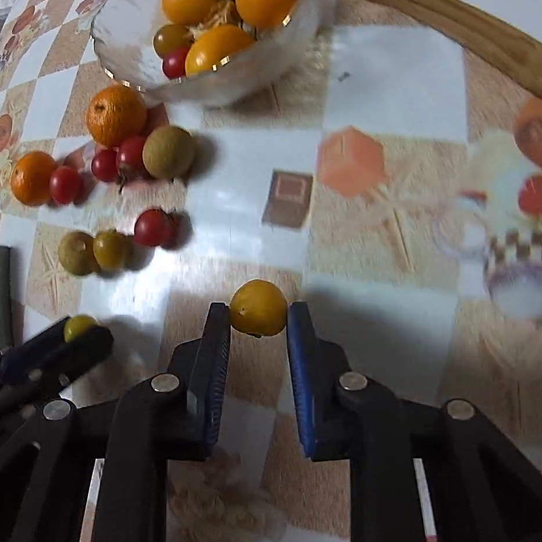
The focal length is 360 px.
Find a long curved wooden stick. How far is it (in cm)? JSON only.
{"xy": [527, 60], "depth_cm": 11.5}
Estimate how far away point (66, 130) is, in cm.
23.2
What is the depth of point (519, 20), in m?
0.125
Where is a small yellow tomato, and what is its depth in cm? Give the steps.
Location: (258, 308)
Opposite edges: (258, 279), (258, 337)
Apparent size = 337 − 279 = 58 px
Physical size ≈ 2.1 cm
Distance from the camera = focal length × physical size ÷ apparent size = 360 × 2.1 ÷ 58 = 13.0 cm
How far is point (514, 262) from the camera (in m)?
0.117
